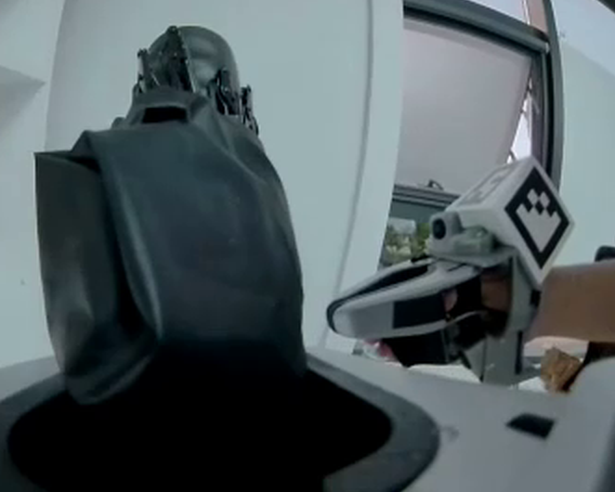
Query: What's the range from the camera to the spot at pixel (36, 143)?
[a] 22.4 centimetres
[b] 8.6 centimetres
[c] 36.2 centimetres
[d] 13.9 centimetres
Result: c
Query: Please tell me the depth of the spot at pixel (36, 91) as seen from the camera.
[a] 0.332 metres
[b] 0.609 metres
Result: a
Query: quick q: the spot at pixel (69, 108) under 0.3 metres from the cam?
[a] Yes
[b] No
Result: b
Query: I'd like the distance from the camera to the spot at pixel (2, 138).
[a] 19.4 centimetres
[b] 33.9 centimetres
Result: b
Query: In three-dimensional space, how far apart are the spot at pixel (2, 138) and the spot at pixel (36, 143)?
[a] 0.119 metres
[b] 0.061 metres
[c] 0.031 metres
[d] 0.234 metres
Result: a
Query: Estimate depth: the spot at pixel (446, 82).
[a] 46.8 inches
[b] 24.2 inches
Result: a
